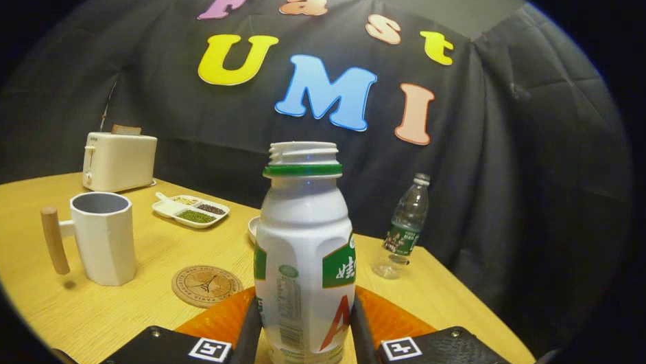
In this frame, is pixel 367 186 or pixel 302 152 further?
pixel 367 186

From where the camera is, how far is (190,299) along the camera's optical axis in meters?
0.191

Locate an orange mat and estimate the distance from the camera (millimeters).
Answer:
(221, 318), 84 millimeters

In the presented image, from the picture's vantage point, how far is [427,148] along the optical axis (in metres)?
0.819

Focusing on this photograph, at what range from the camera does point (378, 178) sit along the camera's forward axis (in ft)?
2.681

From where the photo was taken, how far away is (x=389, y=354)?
5.6 cm

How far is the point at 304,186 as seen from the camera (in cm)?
9.5

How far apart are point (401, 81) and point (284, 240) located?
3.005 feet

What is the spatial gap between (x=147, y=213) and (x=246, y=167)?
0.439 metres

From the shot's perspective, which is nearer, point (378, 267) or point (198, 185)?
point (378, 267)

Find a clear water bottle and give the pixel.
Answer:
(408, 222)

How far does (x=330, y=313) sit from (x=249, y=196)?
0.760 metres

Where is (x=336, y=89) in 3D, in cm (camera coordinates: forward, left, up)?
(77.1, -5.3, 39.3)

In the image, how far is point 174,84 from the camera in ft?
2.471

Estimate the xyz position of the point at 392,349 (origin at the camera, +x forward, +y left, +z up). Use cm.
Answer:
(5.9, -2.8, -7.1)

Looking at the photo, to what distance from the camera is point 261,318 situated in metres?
0.104

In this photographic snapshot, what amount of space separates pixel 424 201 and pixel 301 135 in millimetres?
534

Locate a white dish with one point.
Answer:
(254,226)

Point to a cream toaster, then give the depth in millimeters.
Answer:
[118, 160], 415 millimeters

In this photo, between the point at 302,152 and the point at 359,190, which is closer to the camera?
the point at 302,152

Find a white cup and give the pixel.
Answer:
[103, 239]

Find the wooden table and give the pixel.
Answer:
(90, 318)

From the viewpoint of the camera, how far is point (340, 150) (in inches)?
31.36
